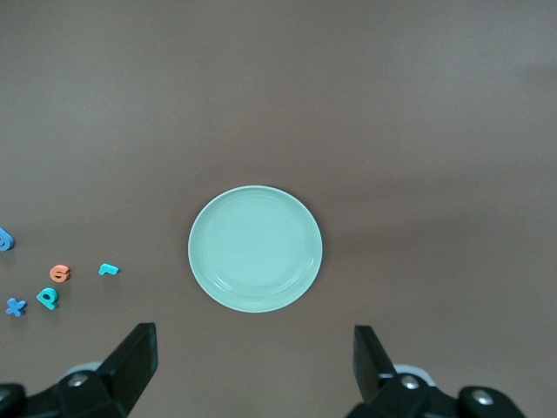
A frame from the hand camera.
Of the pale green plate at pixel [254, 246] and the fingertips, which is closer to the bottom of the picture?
the fingertips
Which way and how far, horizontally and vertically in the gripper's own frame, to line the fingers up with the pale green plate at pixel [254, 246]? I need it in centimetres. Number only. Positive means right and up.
[-2.6, -3.6]
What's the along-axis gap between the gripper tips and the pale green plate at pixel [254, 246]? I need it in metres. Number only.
0.354
